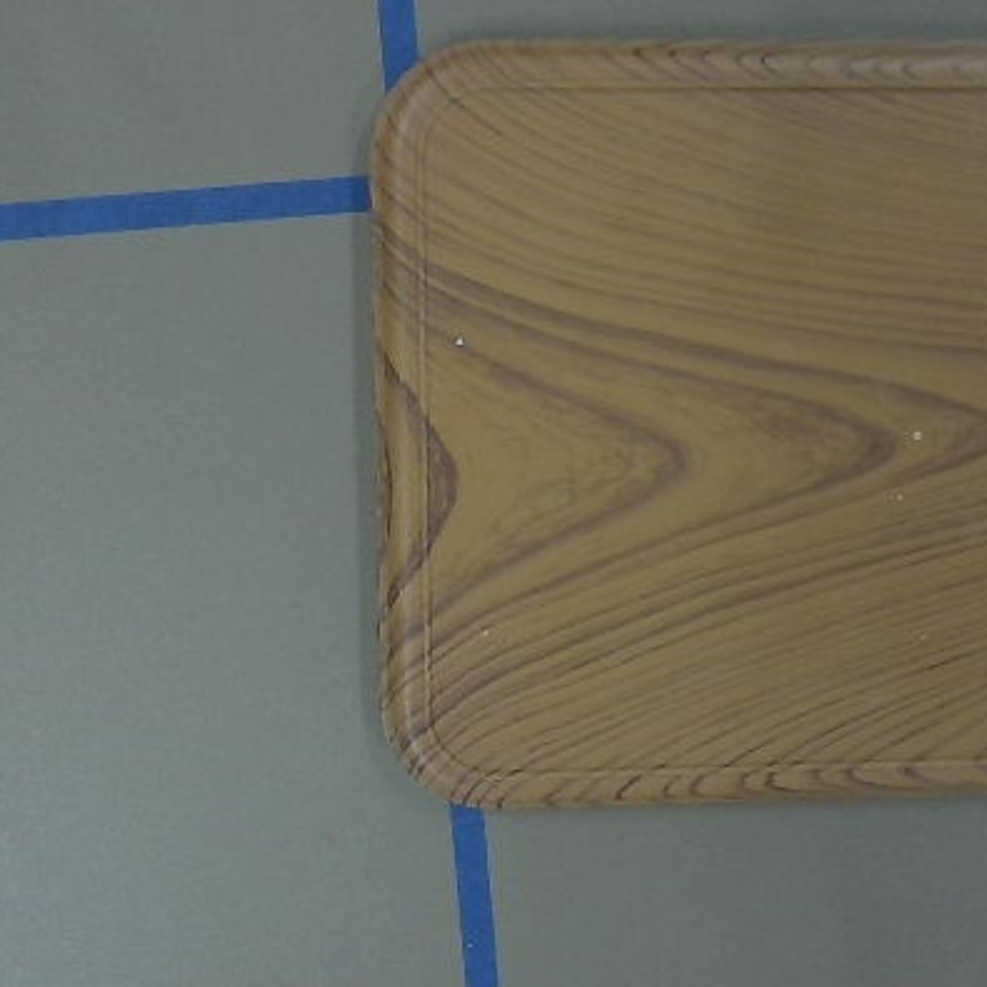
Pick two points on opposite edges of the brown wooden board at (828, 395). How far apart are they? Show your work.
Physical size ≈ 21.1 cm
Endpoints: (828, 48), (828, 793)
Apparent size = 793 - 48 = 745 px
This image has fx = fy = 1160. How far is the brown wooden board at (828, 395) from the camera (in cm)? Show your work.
Depth = focal length · physical size / apparent size = 1160 · 21.1 / 745 = 32.9 cm
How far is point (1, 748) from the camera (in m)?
0.332
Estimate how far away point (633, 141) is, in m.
0.313
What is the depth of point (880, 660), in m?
0.334
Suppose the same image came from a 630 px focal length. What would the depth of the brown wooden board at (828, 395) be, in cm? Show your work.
Depth = focal length · physical size / apparent size = 630 · 21.1 / 745 = 17.8 cm
